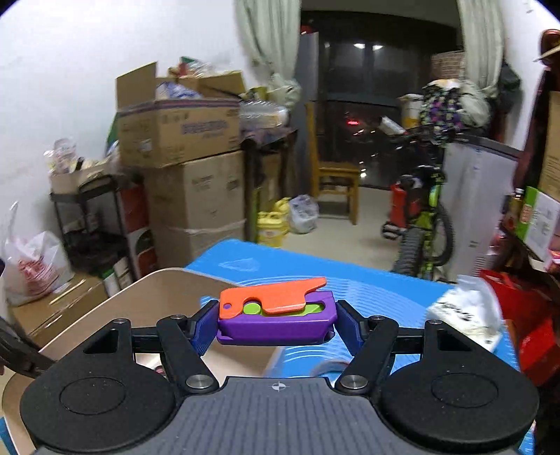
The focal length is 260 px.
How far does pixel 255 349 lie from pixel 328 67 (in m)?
3.207

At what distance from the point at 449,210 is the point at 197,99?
1557 mm

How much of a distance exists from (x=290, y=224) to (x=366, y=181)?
67.93 inches

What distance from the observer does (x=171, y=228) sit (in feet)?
3.368

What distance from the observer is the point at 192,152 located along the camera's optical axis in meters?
0.907

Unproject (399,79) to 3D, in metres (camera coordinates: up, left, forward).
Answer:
(1.951, -1.406, 2.349)

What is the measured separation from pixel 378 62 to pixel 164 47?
7.761 feet

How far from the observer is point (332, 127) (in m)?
2.872

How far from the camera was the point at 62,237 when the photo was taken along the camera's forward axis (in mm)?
939

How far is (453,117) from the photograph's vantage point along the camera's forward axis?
1442 millimetres

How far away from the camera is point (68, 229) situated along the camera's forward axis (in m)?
0.955

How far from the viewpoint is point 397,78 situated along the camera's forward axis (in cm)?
235.9

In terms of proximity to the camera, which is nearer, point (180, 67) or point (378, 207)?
point (180, 67)

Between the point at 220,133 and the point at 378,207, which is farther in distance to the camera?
the point at 378,207

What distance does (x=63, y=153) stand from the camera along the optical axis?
0.745m

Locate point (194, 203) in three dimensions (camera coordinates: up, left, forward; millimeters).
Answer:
(169, 331, 979)

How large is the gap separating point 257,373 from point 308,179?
2058mm

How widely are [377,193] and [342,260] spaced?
1.793 metres

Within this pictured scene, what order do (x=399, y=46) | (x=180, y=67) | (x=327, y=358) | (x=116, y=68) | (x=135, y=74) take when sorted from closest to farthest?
1. (x=327, y=358)
2. (x=135, y=74)
3. (x=116, y=68)
4. (x=180, y=67)
5. (x=399, y=46)

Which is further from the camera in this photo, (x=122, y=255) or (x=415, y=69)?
(x=415, y=69)

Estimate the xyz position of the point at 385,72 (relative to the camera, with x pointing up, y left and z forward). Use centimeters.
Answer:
(204.0, -124.8, 237.2)

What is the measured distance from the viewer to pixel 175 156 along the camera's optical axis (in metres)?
0.838

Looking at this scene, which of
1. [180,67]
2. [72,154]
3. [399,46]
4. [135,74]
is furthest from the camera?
[399,46]
